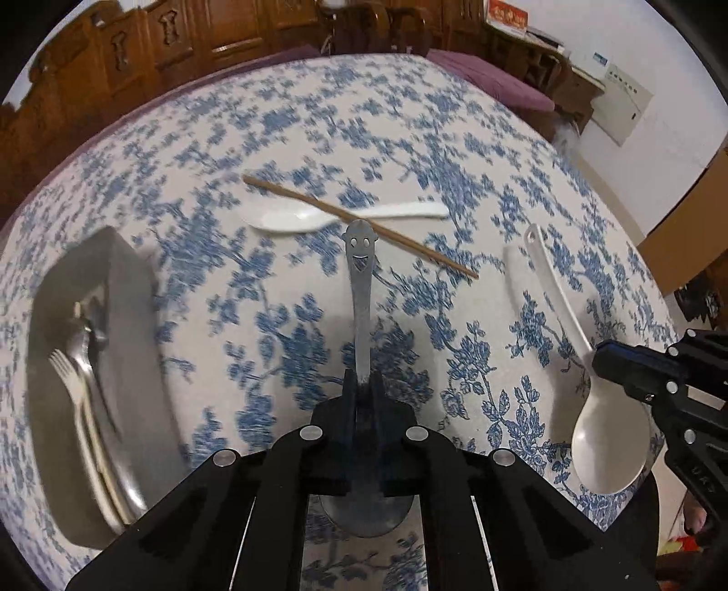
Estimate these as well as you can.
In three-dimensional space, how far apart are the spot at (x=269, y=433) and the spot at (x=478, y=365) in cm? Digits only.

13.2

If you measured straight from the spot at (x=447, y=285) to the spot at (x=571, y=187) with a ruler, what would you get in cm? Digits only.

25.8

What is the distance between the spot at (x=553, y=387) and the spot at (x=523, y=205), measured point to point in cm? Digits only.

17.2

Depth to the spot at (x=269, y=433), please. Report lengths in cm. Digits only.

14.0

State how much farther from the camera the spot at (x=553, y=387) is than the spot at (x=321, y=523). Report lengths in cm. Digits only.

3.7

